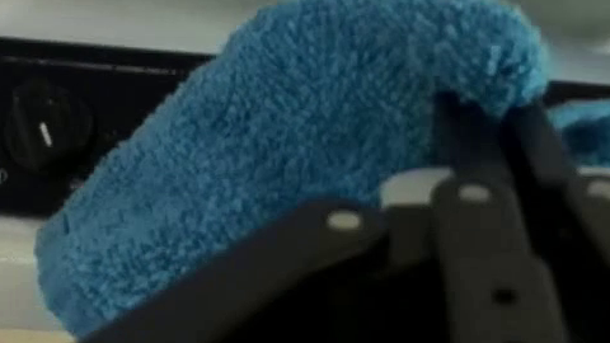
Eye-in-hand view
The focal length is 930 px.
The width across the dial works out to 2.4 centimeters.
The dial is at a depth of 25.9 centimeters.
